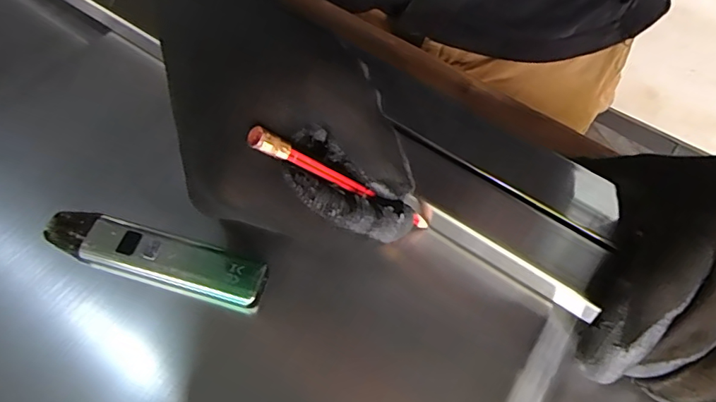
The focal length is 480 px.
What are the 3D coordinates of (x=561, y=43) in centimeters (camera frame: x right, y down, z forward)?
(16.2, -12.6, 38.2)

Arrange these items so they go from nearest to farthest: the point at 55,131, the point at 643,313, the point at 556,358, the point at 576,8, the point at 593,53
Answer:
the point at 643,313 < the point at 556,358 < the point at 55,131 < the point at 576,8 < the point at 593,53

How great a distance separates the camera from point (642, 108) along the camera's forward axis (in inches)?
25.47

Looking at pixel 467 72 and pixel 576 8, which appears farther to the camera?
pixel 467 72

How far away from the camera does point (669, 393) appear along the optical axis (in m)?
0.21

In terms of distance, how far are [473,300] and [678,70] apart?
523mm

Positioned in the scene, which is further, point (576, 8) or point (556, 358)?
point (576, 8)

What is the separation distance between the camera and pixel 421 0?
0.36 meters

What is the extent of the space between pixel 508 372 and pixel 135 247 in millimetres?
187

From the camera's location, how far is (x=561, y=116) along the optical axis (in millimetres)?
434

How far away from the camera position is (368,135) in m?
0.19

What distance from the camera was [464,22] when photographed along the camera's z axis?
1.246 feet

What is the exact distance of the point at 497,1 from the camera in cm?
35.5

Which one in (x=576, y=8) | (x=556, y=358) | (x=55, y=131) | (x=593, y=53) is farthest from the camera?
(x=593, y=53)

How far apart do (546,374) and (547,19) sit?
26.4cm

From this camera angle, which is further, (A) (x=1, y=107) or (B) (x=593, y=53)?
(B) (x=593, y=53)

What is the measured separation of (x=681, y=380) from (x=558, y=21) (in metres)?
0.27

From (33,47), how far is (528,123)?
34.9 centimetres

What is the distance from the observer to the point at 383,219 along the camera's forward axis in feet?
0.67

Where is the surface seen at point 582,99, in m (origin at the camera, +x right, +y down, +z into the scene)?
(0.197, -0.089, 0.422)

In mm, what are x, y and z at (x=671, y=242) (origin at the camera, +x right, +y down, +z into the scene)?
(130, 17, 198)

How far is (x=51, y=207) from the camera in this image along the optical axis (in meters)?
0.26

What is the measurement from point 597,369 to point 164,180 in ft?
0.79
